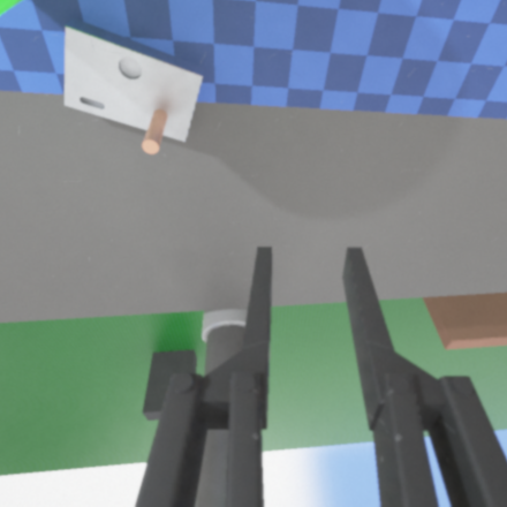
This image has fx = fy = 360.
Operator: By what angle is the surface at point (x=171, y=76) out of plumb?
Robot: 90 deg
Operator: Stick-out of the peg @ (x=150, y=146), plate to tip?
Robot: 2 inches
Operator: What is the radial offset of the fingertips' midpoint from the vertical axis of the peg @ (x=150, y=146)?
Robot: 4 inches
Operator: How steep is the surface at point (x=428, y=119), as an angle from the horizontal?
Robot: 1 deg
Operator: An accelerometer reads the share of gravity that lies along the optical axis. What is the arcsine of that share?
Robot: 41 deg
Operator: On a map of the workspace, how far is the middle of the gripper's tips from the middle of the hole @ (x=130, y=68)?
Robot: 4 inches
